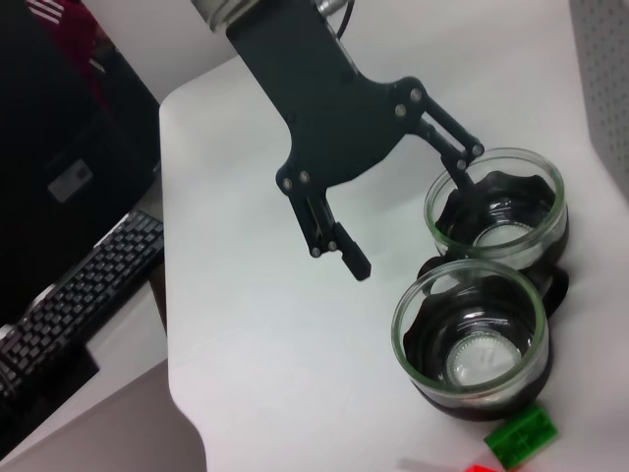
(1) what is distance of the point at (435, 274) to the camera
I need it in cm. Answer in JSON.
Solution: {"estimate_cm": 32.2}
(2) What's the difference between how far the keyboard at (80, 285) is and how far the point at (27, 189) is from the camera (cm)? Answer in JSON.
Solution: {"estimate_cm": 17.0}
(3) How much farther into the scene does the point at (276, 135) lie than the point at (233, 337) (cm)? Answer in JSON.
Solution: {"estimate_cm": 12.6}
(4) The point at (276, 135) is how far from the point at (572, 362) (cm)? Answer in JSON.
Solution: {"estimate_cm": 32.6}
